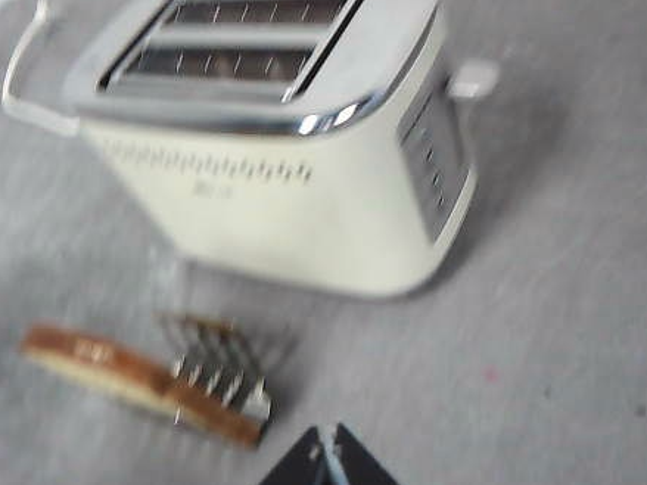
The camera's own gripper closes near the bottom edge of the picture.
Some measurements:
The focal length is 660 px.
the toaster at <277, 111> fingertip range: 11.2 in
